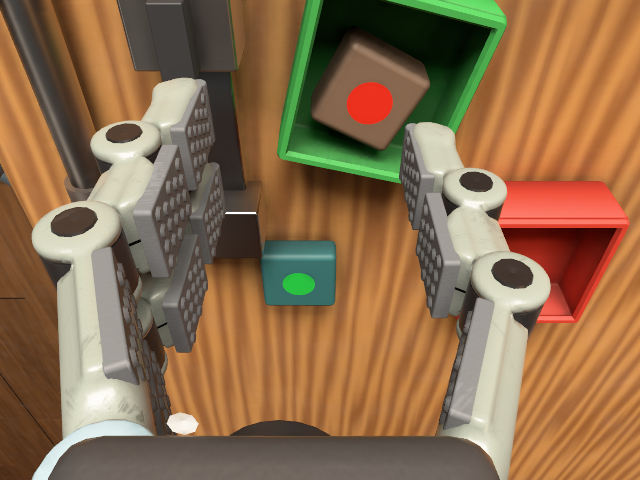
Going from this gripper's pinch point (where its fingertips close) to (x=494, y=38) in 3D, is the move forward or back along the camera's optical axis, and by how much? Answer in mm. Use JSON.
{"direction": "forward", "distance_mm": 91}

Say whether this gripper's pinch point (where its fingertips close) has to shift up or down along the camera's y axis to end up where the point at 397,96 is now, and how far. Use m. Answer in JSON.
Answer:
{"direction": "up", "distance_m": 0.053}

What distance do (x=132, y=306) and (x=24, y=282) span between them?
1712mm

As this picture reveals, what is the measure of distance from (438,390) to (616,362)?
166 mm

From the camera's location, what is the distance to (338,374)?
49.7 centimetres

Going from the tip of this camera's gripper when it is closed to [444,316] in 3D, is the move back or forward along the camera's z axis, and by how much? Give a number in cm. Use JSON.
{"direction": "back", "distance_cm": 3.0}

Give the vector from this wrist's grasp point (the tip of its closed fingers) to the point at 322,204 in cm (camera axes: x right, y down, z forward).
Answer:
(0.5, -0.4, 21.1)

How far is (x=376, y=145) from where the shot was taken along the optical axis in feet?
0.938

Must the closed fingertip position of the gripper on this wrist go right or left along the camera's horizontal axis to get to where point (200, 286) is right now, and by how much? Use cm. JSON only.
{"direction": "left", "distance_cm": 2.7}

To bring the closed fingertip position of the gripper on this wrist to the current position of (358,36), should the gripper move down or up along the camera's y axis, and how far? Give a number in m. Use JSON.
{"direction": "up", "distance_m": 0.081}

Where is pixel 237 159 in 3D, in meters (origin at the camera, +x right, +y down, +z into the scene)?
(-0.051, -0.050, 0.317)

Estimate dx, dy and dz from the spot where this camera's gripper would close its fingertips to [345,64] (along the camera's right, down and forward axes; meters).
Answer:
(0.016, -0.066, 0.111)

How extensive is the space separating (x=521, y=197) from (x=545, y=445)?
398 millimetres

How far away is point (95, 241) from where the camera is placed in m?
0.088

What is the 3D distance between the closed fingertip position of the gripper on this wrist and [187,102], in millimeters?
37

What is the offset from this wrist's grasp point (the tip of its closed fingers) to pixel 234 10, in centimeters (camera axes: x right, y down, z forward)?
(-3.8, -8.8, 9.9)

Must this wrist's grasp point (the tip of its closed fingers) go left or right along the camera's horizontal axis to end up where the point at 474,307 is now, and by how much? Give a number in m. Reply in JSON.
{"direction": "right", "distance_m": 0.031}

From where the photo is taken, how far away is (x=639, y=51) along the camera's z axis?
0.923 ft

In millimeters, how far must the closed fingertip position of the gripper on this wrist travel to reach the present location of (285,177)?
198

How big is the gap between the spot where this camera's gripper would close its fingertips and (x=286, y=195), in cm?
20.7
